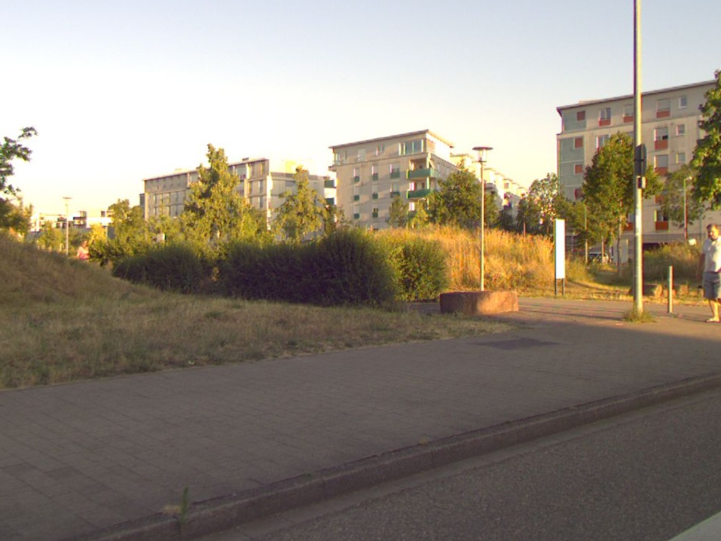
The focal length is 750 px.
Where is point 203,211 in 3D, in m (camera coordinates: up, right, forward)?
(2.98, -8.35, 38.69)

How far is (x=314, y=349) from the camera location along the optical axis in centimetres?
917

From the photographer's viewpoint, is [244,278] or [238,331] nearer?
[238,331]

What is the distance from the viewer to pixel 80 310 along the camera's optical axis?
11720mm

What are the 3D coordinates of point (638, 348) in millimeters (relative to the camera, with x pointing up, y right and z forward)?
(-930, 3440, 10068)

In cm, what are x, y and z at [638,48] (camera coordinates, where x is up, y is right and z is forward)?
(389, 497, 1422)

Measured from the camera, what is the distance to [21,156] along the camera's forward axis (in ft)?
62.9

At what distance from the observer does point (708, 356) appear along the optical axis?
9.65 m

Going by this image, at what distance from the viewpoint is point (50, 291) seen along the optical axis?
15088 millimetres

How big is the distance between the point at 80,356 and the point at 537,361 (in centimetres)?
497

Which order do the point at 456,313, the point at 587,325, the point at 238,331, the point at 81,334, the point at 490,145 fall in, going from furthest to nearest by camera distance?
the point at 490,145
the point at 456,313
the point at 587,325
the point at 238,331
the point at 81,334

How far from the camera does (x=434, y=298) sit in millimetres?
17814

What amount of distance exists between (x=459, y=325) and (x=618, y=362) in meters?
3.26

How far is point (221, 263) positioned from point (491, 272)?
9652 millimetres

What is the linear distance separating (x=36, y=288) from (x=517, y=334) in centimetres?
984

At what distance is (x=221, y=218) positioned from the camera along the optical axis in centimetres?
3832

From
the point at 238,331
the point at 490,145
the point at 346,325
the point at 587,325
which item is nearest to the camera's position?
the point at 238,331

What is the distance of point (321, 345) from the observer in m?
9.38

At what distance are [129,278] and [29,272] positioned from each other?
122 inches

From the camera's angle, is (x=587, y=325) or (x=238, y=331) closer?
(x=238, y=331)

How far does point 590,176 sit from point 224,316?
24.1 metres

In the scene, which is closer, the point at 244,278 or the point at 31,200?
the point at 244,278

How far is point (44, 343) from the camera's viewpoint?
852 cm
